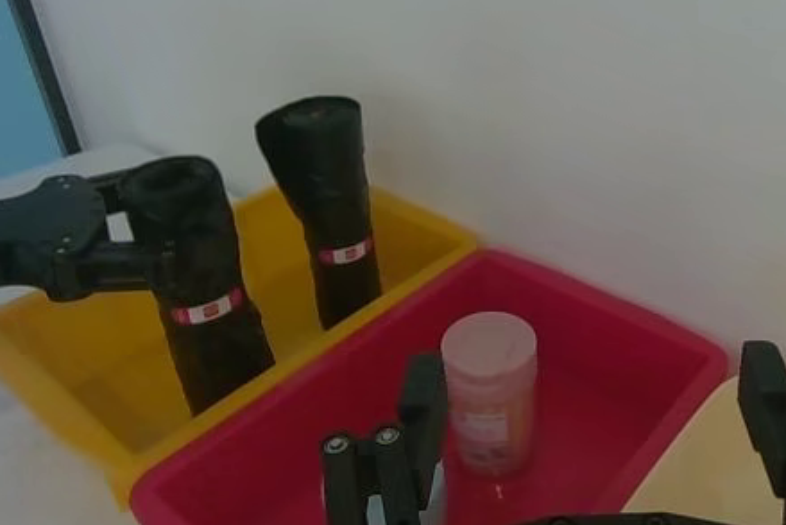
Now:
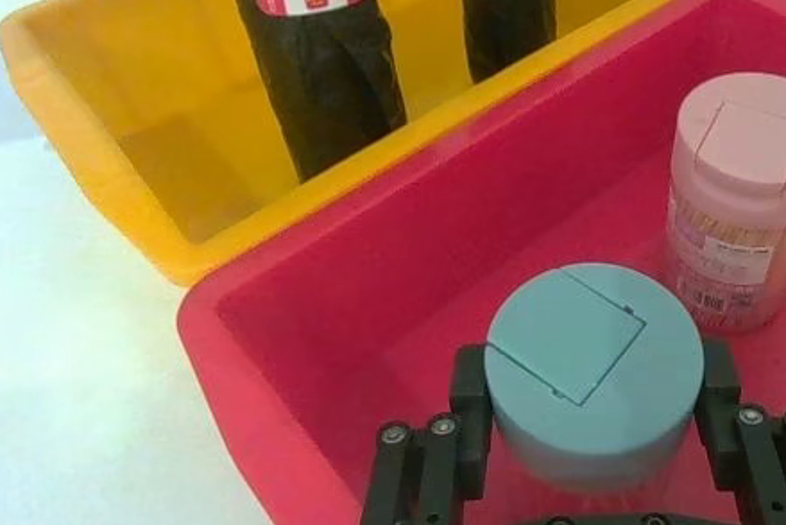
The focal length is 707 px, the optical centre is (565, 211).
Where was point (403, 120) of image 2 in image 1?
[274, 363]
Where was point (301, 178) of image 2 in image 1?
[197, 410]
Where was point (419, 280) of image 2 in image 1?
[286, 467]
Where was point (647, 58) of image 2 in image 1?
[434, 305]
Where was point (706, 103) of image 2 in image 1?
[459, 332]
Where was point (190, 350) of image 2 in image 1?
[141, 516]
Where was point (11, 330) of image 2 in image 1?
out of view
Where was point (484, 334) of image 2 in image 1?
hidden
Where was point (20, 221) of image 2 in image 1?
out of view
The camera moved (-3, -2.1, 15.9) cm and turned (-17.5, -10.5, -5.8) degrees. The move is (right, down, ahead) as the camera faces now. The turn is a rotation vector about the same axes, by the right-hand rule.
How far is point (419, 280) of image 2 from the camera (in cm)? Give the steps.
In image 1: (286, 467)
Lens distortion: small
Without the rotation = (286, 467) rotated by (17.5, 10.5, 5.8) degrees = (427, 214)
Disparity in y = 214 - 280 = -66 px
Pixels from centre = 214 - 211 = 3 px
Depth = (focal length * move down - pixels from centre * move ahead) / disparity = (707 * (-2.1) - 3 * 15.9) / (-66) = (-1484.7 - 47.7) / (-66) = -1532.4 / (-66) = 23.2 cm
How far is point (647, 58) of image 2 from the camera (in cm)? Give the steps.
In image 1: (434, 305)
Lens distortion: small
Without the rotation = (434, 305) rotated by (17.5, 10.5, 5.8) degrees = (568, 80)
Disparity in x = 568 - 647 = -79 px
Pixels from centre = 568 - 565 = 3 px
Depth = (focal length * move right - pixels from centre * move ahead) / disparity = (707 * (-3) - 3 * 15.9) / (-79) = (-2121 - 47.7) / (-79) = -2168.7 / (-79) = 27.5 cm
